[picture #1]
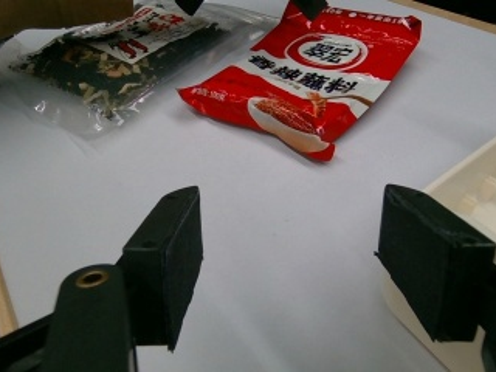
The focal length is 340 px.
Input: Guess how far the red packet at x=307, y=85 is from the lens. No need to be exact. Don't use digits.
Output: thirty centimetres
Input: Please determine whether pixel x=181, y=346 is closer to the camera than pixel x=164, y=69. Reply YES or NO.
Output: YES
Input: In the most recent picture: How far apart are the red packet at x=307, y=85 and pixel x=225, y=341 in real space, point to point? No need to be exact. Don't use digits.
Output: twenty-two centimetres
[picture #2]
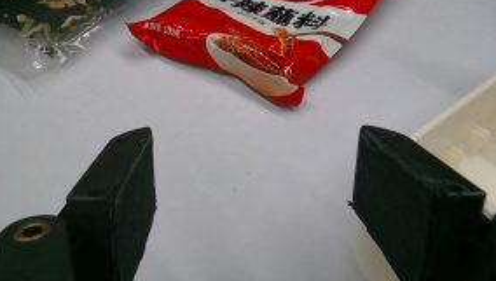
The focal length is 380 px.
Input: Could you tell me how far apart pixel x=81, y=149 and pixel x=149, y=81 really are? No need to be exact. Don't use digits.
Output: seven centimetres
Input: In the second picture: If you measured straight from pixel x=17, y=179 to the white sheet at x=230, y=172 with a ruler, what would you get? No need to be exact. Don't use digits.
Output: twelve centimetres
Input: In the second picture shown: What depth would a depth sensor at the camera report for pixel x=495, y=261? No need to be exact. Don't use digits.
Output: seven centimetres
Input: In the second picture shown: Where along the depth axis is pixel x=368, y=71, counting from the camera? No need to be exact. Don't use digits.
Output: twenty-eight centimetres
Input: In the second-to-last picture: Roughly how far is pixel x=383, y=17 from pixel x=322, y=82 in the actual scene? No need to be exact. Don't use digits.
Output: twelve centimetres
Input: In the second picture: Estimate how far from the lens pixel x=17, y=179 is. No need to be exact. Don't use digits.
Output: twenty-one centimetres
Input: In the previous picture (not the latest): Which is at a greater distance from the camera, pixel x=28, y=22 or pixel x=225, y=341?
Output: pixel x=28, y=22
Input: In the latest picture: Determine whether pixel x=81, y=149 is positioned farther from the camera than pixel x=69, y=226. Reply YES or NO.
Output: YES
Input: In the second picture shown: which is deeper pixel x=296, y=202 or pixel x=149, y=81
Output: pixel x=149, y=81
